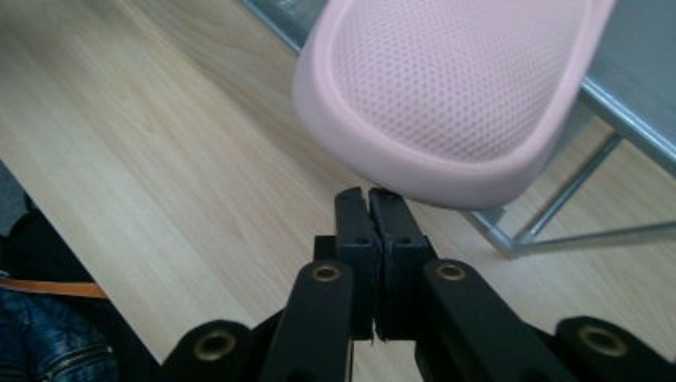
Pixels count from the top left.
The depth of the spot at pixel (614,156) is 0.340 m.
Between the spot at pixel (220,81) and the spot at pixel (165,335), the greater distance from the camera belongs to the spot at pixel (220,81).
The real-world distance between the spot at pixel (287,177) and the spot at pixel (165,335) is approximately 0.176 m.
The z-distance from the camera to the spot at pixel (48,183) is 0.332 m.
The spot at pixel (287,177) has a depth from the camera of 0.334 m.
